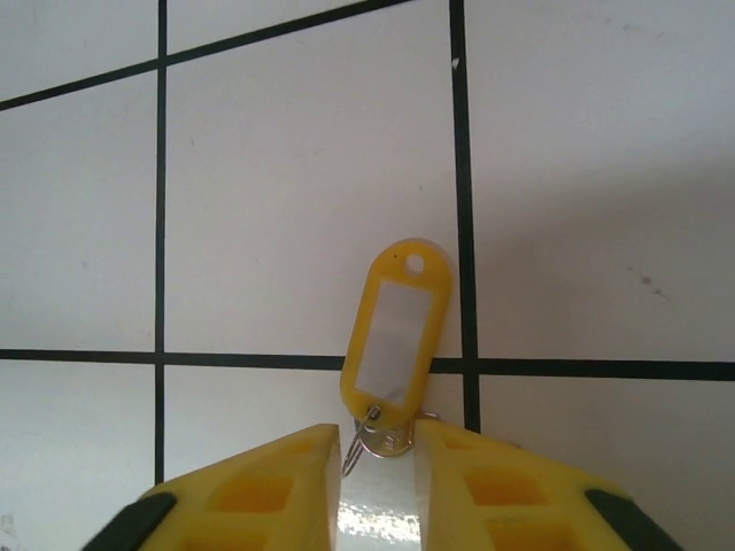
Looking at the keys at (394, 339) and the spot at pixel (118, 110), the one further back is the spot at pixel (118, 110).
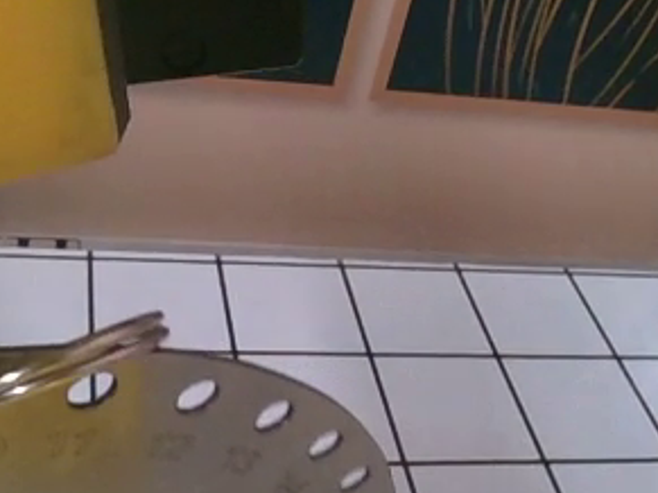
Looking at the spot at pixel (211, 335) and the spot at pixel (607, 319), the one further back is the spot at pixel (607, 319).
